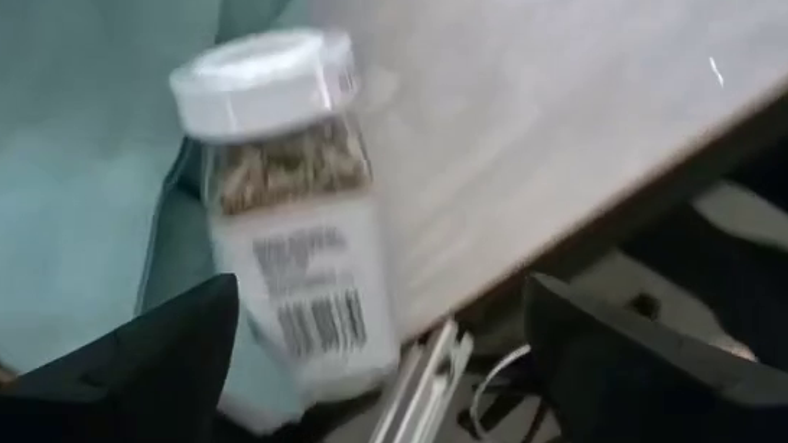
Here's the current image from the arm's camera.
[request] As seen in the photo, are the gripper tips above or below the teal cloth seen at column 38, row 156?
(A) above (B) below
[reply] (B) below
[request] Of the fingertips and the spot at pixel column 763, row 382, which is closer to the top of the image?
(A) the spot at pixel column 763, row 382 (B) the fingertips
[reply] (B) the fingertips
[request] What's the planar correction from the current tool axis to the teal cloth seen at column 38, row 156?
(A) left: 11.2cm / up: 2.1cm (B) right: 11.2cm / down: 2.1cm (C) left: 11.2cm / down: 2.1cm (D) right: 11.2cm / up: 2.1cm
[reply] (A) left: 11.2cm / up: 2.1cm
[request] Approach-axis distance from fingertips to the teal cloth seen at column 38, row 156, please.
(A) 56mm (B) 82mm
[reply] (A) 56mm
